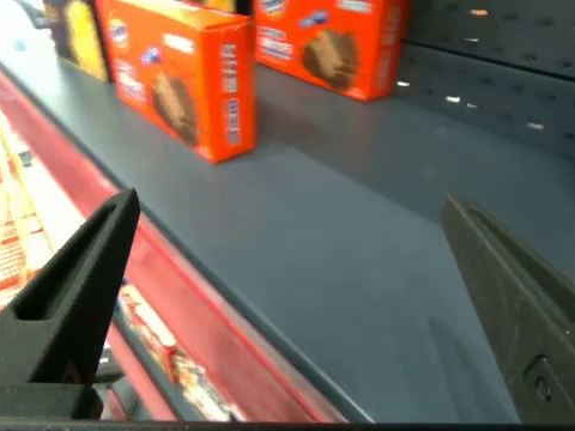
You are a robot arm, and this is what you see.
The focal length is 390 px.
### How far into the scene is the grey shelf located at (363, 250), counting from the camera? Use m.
The camera is 0.260 m from the grey shelf located at (363, 250).

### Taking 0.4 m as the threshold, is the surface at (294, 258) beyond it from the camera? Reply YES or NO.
NO

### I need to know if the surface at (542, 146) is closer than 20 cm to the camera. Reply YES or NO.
NO

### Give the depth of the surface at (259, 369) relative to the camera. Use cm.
I'd estimate 22.0 cm.

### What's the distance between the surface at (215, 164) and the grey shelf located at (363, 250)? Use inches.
Just about 5.6 in.

